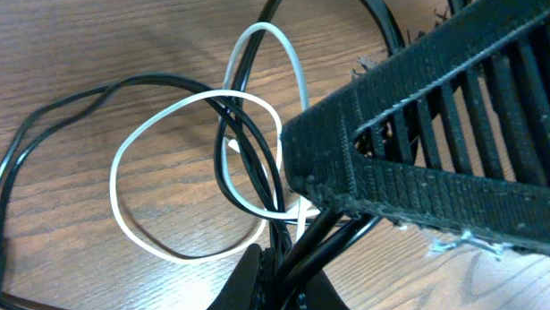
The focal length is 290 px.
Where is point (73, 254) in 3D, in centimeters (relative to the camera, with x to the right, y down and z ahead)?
(-14.3, 7.0, 20.6)

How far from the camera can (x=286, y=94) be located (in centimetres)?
27.8

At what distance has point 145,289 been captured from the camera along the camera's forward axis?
0.713 ft

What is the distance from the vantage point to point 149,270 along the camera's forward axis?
220 millimetres

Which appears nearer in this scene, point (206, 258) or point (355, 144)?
point (355, 144)

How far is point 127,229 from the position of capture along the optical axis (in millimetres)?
219

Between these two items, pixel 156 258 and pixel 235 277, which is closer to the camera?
pixel 235 277

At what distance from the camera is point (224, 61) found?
0.858ft

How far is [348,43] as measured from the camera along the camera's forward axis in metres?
0.309

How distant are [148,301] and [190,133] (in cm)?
13.3

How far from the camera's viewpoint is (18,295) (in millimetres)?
193

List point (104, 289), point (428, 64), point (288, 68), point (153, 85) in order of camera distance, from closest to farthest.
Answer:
point (428, 64) → point (104, 289) → point (153, 85) → point (288, 68)

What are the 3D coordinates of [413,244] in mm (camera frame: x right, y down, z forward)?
(148, 95, 304)

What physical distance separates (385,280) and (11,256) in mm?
306

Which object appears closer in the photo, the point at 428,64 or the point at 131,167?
the point at 428,64

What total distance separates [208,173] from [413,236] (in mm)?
224

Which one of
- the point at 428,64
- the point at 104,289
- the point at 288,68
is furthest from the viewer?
the point at 288,68

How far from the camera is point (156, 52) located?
0.244 m

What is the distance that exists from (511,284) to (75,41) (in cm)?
51.8

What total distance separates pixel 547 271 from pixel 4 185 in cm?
58.0

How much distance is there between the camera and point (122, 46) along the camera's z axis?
235 mm

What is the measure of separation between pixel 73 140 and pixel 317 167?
0.221 meters

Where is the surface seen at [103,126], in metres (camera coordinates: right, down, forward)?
(-0.131, -0.021, 0.223)
